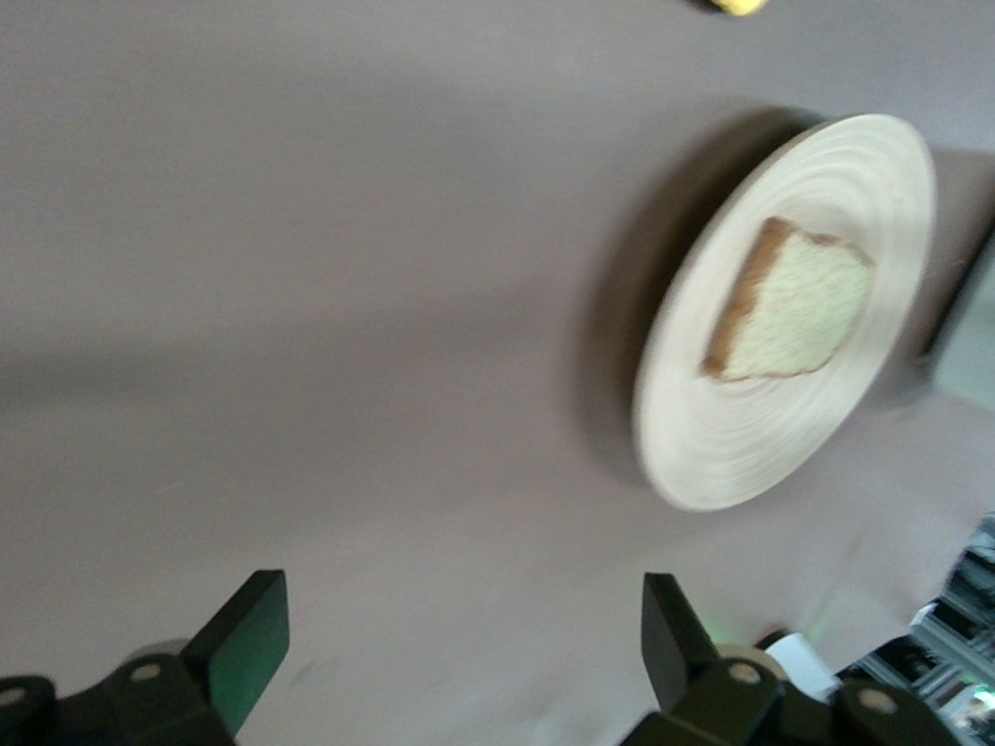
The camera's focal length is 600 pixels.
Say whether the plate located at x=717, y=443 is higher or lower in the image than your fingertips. higher
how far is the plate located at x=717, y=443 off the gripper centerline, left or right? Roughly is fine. 18 centimetres right
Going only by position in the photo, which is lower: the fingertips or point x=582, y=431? the fingertips
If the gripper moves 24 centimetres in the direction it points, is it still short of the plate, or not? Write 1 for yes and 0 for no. 1
